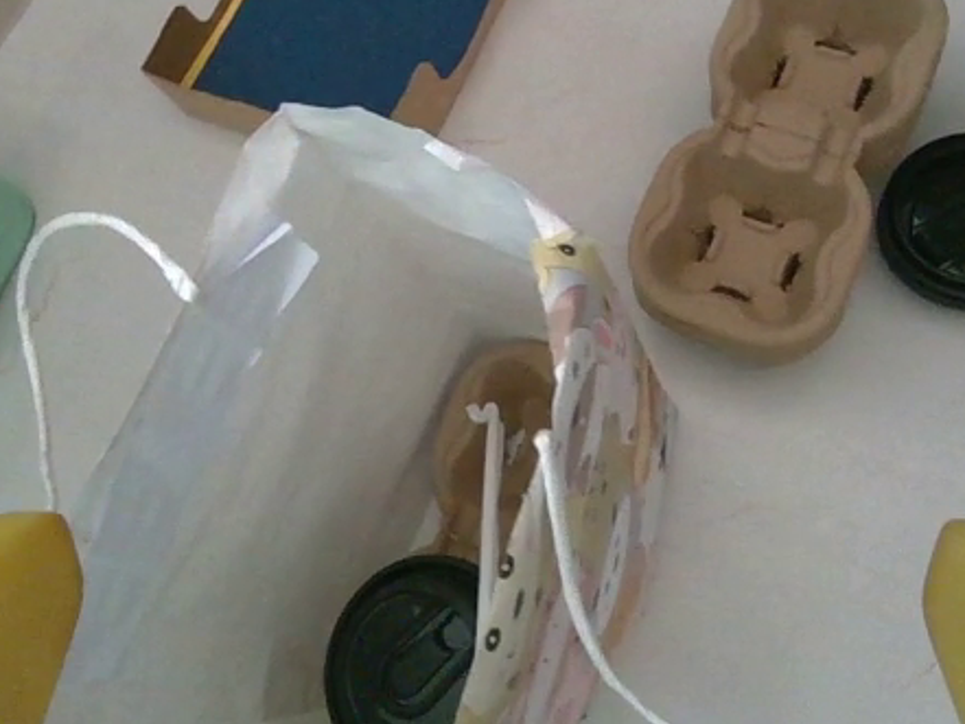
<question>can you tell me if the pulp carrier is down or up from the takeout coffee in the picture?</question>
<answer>up</answer>
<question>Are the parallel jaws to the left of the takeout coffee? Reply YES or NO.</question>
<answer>NO</answer>
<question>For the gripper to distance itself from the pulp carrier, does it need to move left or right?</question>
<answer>left</answer>
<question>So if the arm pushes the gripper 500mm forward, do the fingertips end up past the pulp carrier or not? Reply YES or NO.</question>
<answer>YES</answer>
